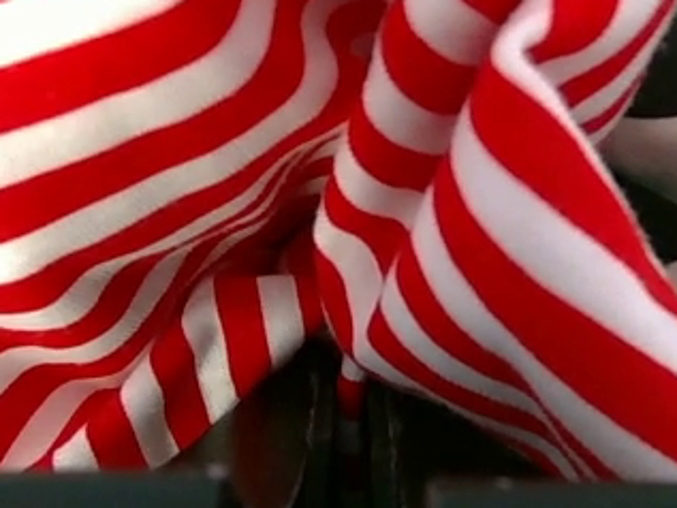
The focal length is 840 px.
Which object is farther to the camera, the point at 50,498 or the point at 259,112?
the point at 259,112

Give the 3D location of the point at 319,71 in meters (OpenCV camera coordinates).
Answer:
(-0.002, -0.020, 0.091)

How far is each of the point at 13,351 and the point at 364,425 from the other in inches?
1.71

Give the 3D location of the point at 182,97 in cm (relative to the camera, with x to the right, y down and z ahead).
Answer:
(-1.6, -1.6, 8.4)

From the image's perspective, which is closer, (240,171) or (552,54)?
(552,54)

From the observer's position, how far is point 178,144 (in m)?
0.09

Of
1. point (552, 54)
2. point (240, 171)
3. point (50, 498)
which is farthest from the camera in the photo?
point (240, 171)

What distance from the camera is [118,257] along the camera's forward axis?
95mm

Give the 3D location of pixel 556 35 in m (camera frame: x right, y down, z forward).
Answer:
(0.018, -0.018, 0.068)

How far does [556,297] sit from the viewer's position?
73 mm

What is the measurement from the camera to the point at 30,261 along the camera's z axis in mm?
93

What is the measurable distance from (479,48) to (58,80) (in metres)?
0.04

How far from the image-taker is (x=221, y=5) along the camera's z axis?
0.08 m

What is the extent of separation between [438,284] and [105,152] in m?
0.04

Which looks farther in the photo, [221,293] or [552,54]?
[221,293]

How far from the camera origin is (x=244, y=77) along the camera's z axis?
0.280ft

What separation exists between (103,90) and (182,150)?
10mm

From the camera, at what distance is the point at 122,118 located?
0.08m

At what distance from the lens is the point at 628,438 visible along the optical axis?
7.6cm

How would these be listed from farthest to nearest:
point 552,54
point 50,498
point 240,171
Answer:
point 240,171
point 552,54
point 50,498

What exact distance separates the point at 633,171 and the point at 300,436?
5.1cm

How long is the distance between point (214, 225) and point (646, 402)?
0.165 ft

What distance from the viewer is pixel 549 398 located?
0.08 meters
